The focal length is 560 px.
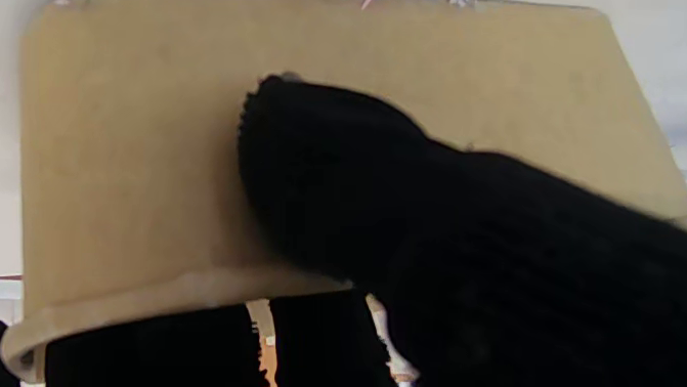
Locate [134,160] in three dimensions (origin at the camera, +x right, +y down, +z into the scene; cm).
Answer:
(-3.5, -0.6, 9.1)

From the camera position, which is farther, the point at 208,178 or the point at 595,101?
the point at 595,101

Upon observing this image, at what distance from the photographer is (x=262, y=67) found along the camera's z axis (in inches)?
4.20

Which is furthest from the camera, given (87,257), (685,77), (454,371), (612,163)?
(685,77)

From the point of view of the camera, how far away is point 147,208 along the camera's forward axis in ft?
0.291

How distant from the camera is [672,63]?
20.0 centimetres

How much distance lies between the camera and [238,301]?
0.088m

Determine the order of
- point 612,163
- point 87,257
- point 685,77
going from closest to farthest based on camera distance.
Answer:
point 87,257
point 612,163
point 685,77

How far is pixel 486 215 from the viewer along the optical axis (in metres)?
0.066

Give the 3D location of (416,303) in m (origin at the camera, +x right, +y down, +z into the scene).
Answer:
(0.008, 0.013, 0.066)

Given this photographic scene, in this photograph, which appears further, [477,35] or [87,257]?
[477,35]

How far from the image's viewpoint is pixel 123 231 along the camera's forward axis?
3.41 inches

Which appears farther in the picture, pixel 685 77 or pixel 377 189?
pixel 685 77

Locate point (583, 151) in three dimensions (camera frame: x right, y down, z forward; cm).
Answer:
(5.3, -0.9, 13.8)

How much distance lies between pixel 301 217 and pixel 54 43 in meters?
0.059

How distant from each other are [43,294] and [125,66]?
1.66 inches

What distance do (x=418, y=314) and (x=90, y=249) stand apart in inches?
2.10

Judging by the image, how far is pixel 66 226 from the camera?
8.8 centimetres

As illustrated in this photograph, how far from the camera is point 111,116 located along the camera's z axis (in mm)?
92

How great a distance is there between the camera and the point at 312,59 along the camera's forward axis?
0.369 feet

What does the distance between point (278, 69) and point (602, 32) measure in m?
0.093

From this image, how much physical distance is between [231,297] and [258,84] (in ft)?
0.131

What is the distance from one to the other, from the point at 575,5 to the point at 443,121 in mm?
56
